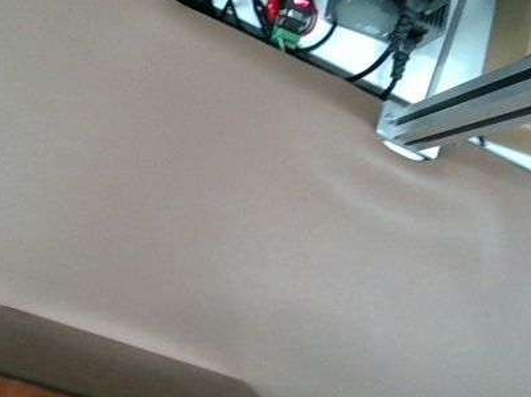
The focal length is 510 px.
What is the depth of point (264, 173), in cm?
55.0
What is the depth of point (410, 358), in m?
0.586
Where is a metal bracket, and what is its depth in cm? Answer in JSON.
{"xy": [502, 91], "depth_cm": 42.0}
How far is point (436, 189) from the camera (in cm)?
59.5
